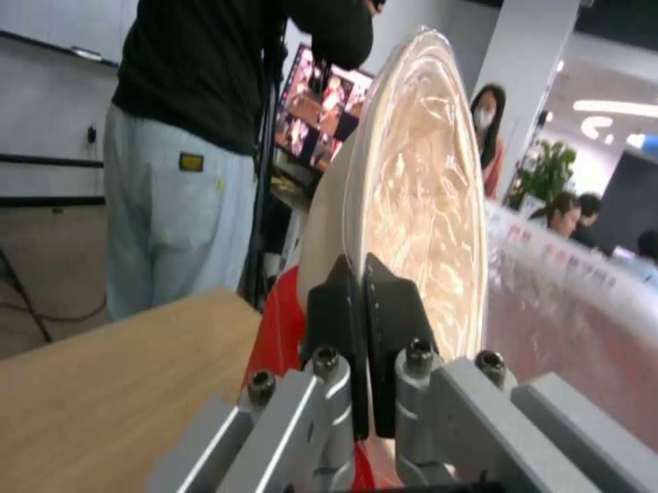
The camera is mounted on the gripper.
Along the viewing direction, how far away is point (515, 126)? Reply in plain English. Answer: The image puts point (515, 126) at a depth of 421.5 cm.
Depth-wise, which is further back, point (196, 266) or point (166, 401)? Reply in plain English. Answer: Between point (166, 401) and point (196, 266), the one that lies farther from the camera is point (196, 266).
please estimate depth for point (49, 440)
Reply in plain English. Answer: The distance from the camera to point (49, 440) is 33.5 cm.
